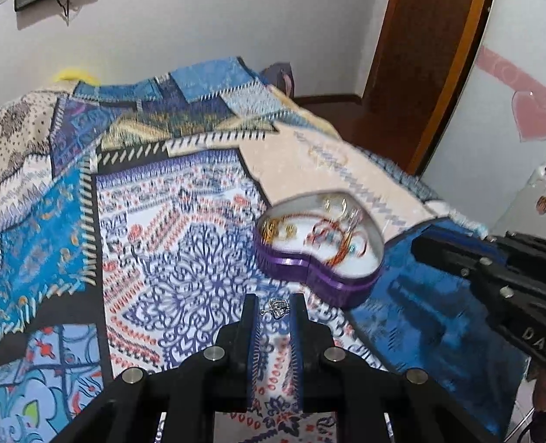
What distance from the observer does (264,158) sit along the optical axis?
31.8 centimetres

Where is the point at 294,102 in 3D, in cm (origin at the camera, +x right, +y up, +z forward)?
(15.9, 88.0, 183.4)

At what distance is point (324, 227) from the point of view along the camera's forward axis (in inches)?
8.67

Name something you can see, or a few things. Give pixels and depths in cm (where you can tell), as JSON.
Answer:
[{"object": "purple heart-shaped tin", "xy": [297, 266], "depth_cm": 18.8}, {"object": "wooden door", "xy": [427, 64], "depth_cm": 135.7}, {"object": "small silver ornament", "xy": [277, 306], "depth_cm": 18.8}, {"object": "white fridge", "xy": [544, 203]}]

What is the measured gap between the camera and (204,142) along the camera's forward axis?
0.998ft

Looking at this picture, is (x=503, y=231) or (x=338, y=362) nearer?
(x=338, y=362)

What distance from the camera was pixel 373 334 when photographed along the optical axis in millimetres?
173

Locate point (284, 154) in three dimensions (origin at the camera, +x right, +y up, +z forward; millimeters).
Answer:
(14, 83, 328)

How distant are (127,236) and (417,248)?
0.749ft

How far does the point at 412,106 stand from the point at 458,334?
1925 millimetres

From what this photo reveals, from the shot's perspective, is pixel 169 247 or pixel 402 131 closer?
pixel 169 247

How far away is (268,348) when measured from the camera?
16.5 centimetres

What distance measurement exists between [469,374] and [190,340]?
210 mm

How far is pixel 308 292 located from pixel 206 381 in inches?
5.57

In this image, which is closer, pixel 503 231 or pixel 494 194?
pixel 503 231

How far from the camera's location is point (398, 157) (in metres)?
1.615

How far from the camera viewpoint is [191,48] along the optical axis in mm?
1160

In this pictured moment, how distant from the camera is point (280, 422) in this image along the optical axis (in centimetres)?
12.4
